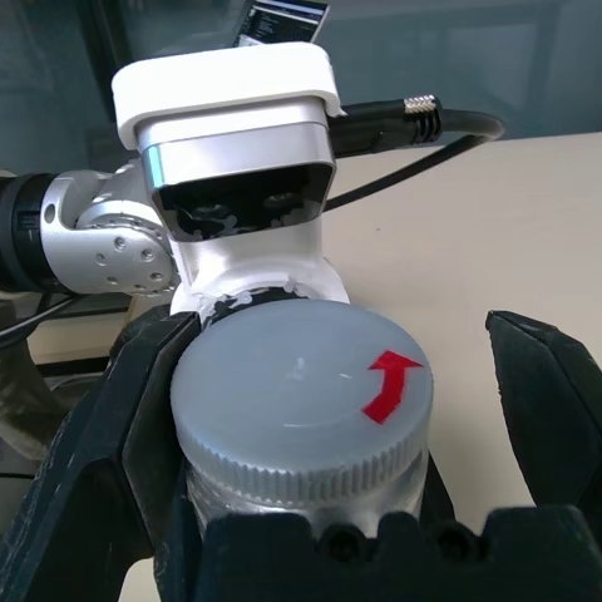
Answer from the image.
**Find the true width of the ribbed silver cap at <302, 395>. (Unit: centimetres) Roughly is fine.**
5 cm wide.

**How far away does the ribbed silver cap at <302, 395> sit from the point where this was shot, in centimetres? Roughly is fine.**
That's 9 cm.

